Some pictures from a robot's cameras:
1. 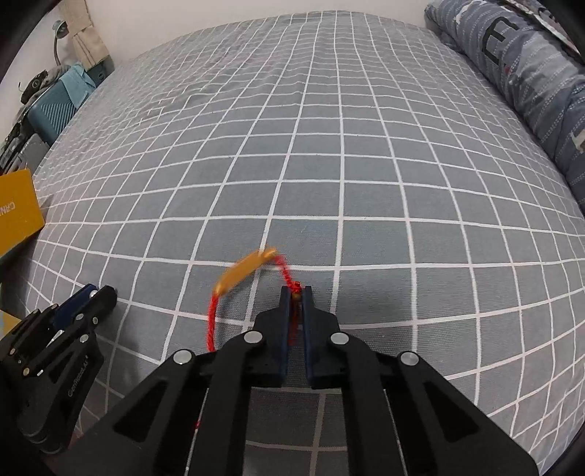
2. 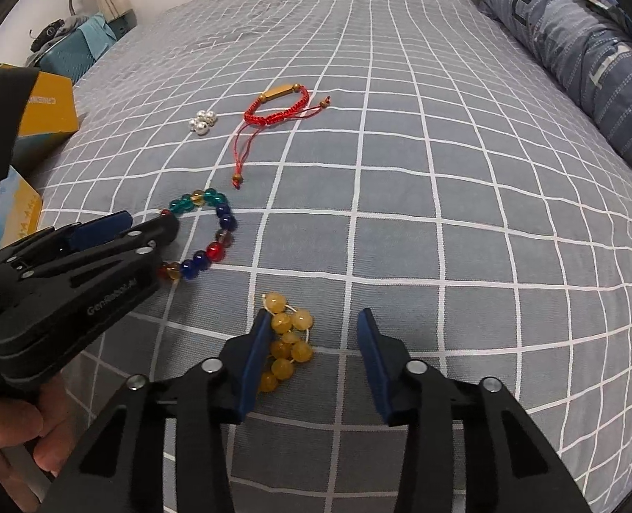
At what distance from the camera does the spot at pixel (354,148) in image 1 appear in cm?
Approx. 19.8 cm
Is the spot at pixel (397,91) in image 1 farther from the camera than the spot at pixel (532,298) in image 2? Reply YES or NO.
YES
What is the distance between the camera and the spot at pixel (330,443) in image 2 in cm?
Approx. 9.5 cm
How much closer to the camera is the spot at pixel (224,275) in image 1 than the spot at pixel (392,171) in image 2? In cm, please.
2.2 cm
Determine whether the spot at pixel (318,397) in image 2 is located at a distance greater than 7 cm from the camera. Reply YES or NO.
YES
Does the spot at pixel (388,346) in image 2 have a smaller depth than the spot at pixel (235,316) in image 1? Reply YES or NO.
YES
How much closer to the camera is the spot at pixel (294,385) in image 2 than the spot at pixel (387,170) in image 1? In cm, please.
7.2 cm
